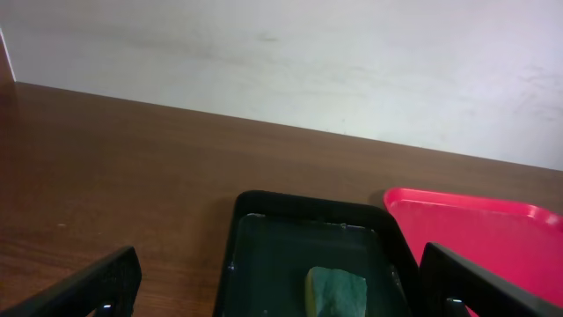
Length of the straight line joining the surface at (494,64) and the wall at (352,62)?
28.2 centimetres
Give me the depth of the surface at (230,164).
46.2 centimetres
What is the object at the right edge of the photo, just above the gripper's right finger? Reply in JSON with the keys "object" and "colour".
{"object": "tray", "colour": "pink"}
How far is the wall at (352,62) from me, looking through this camera?
56.6 centimetres
quick q: the surface at (126,283) under 4 centimetres from the cam?
no
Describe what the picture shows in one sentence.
Two black gripper fingers reach in over a brown wooden surface holding a black tray with a small green item inside and a pink tray beside it, with a pale wall behind.
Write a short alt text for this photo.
A dark tray and a bright pink tray on a brown wooden surface, seen from a gripper's camera.
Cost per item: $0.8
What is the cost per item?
$0.8 per item
